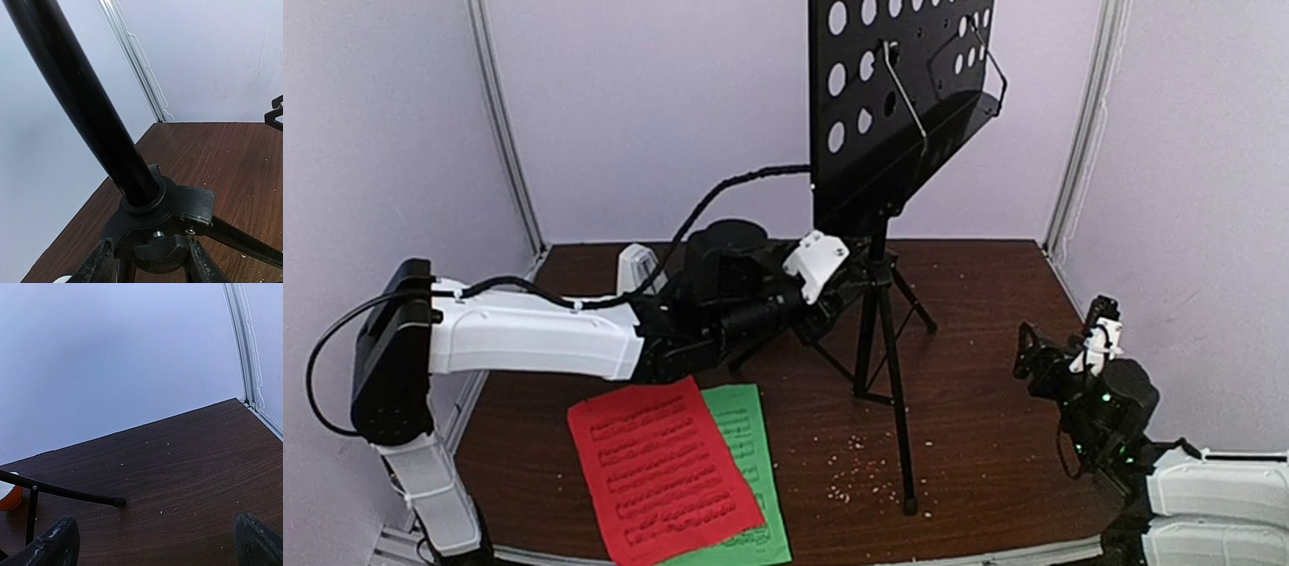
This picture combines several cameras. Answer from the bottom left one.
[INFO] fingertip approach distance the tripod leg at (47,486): 11.8 cm.
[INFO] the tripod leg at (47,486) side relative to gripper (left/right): Left.
